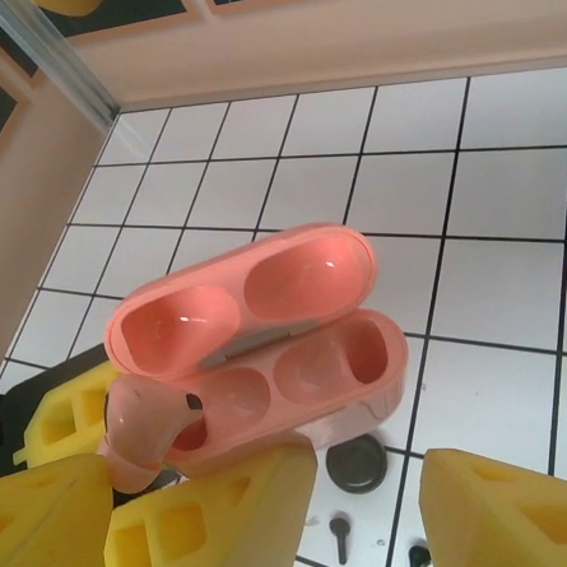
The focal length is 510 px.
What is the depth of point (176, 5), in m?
0.606
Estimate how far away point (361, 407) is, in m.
0.108
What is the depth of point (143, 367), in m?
0.105
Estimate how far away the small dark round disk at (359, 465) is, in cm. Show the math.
True size ≈ 4.7 cm
Endpoints: (330, 477), (386, 455)
Size in the image = √((386 - 330)² + (477 - 455)²) = 60 px
Distance from the camera = focal length × true size / size in the image = 510 × 4.7 / 60 = 40.0 cm
